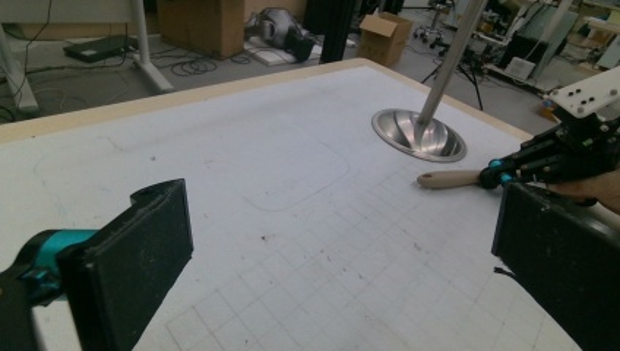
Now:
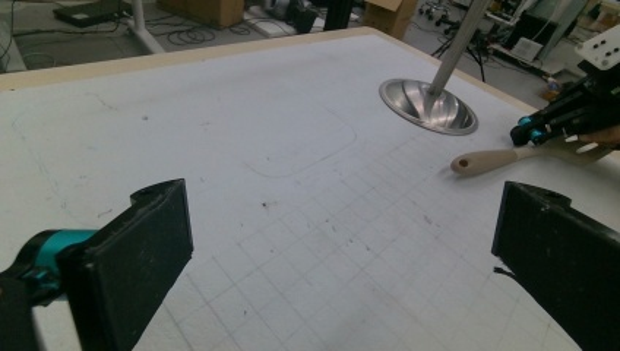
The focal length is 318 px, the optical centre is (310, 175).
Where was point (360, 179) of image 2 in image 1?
[353, 209]
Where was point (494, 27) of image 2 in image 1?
[487, 47]
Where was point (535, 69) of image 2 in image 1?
[530, 87]
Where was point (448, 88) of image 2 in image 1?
[437, 116]
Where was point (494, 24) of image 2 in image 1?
[487, 45]
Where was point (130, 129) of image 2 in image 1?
[140, 169]
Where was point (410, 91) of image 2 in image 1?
[401, 121]
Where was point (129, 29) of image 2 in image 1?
[135, 63]
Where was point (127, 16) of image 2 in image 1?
[133, 50]
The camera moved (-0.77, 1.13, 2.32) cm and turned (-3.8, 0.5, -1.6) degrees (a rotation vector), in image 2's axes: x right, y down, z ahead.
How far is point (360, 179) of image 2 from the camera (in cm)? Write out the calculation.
In image 1: (353, 209)
Lens distortion: small
With the camera's turn undone = (353, 209) rotated by (3.8, -0.5, 1.6) degrees = (349, 189)
Disparity in x = 349 - 360 = -11 px
Pixels from centre = 349 - 310 = 39 px
Depth = (focal length * move right - pixels from centre * move ahead) / disparity = (318 * (-0.77) - 39 * 2.32) / (-11) = (-244.86 - 90.48) / (-11) = -335.34 / (-11) = 30.5 cm
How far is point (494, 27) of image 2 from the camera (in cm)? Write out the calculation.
In image 1: (487, 47)
Lens distortion: small
With the camera's turn undone = (487, 47) rotated by (3.8, -0.5, 1.6) degrees = (492, 28)
Disparity in x = 492 - 494 = -2 px, too small to triangulate
Depth ~ 340.1 cm
